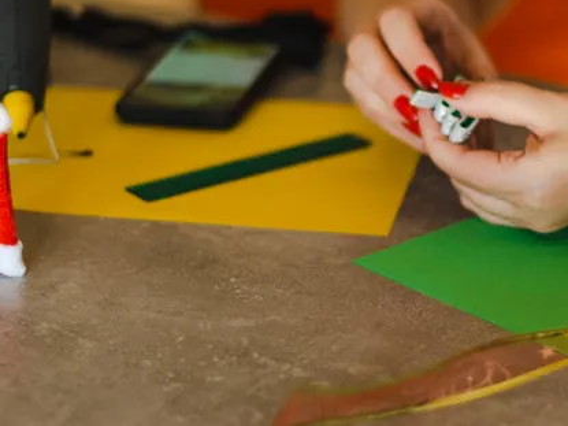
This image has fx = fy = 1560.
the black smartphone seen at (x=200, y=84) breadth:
66 millimeters
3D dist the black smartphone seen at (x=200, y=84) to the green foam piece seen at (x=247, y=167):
117 millimeters
